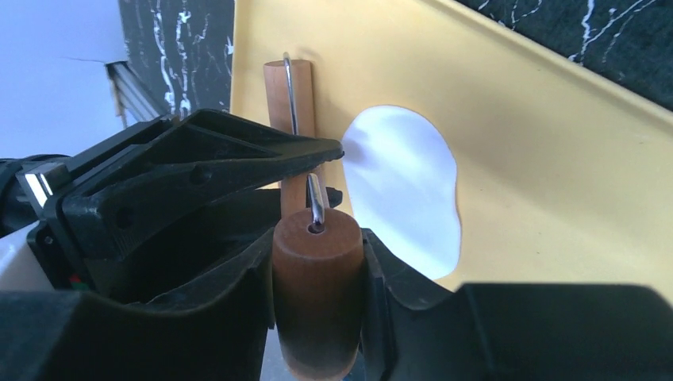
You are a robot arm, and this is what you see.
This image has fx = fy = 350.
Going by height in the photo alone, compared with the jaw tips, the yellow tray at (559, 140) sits higher.
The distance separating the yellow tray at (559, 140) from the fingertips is 4.3in.
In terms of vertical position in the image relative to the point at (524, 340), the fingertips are further up.
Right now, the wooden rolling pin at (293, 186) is 1.8in from the gripper tips.
